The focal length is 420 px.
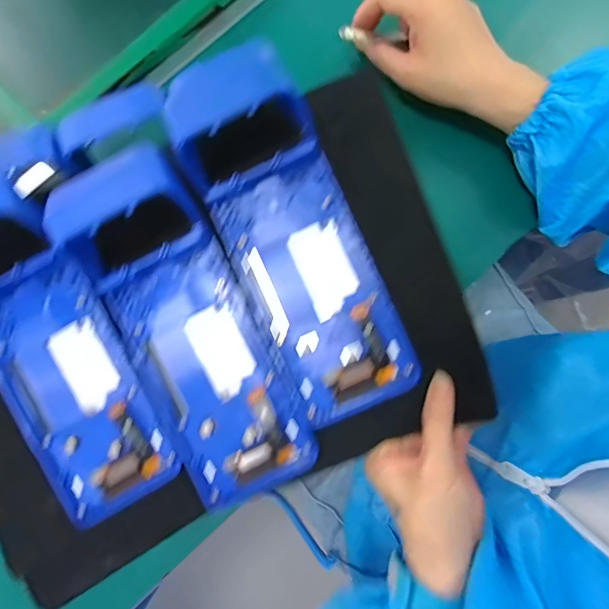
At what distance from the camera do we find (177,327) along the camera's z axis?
0.925 ft

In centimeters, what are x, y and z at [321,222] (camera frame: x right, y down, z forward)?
(1.1, -5.4, 27.5)

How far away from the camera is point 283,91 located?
0.239 m

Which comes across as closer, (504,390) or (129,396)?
(129,396)

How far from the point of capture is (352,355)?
26.9 cm

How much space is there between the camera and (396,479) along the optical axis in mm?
264

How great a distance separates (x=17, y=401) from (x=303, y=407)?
0.190 m

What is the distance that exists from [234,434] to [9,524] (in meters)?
0.170

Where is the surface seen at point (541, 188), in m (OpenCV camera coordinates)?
(0.170, -0.083, 0.300)

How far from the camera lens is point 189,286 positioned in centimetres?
28.2

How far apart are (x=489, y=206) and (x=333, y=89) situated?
167 millimetres

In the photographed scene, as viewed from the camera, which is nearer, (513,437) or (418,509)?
(418,509)

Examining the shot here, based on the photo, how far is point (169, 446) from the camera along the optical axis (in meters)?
0.274

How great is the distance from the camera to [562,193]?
30.5 cm

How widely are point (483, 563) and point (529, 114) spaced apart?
28.6 cm

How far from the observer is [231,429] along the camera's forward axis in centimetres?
27.4

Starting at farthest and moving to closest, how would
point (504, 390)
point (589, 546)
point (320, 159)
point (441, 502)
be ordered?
1. point (504, 390)
2. point (320, 159)
3. point (441, 502)
4. point (589, 546)

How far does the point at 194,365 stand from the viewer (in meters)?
0.281

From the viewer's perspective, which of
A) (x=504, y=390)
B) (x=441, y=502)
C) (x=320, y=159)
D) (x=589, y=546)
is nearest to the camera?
(x=589, y=546)

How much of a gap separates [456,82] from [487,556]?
309 millimetres

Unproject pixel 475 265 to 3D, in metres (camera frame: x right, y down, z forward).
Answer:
(0.152, -0.035, 0.371)

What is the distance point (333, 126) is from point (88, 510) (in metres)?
0.303

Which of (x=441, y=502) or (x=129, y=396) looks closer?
(x=441, y=502)
